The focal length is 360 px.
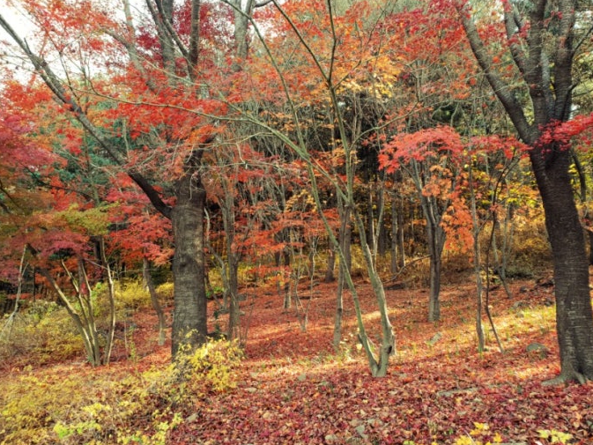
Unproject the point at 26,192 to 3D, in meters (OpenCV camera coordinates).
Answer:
(-5.80, -0.64, 7.71)

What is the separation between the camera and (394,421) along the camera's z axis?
3.74 metres

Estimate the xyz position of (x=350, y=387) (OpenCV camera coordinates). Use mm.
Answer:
(718, 2203, 4781)

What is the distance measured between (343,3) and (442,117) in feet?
18.7

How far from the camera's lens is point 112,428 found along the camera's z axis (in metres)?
4.38

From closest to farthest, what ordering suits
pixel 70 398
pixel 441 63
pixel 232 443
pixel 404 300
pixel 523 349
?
pixel 232 443
pixel 70 398
pixel 523 349
pixel 441 63
pixel 404 300

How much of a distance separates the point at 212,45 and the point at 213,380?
6.81 meters

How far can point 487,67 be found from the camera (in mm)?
4592

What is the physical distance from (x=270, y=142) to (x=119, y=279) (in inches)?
490

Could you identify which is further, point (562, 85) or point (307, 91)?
point (307, 91)

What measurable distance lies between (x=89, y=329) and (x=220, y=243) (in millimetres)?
9934

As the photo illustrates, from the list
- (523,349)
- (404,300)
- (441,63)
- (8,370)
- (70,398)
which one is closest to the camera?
(70,398)

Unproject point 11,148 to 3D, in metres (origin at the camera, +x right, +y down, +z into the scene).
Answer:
(-5.51, -1.43, 6.96)

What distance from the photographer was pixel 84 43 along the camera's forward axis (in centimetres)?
657

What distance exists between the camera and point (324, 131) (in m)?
13.2

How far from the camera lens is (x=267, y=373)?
626cm

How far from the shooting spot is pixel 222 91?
20.8 feet

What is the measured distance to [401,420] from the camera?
374 cm

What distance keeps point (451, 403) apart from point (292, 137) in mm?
7783

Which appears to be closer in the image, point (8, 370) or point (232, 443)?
point (232, 443)

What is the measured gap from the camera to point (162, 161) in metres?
6.76

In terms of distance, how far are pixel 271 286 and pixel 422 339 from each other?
10724mm

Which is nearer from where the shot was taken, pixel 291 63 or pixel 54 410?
pixel 54 410
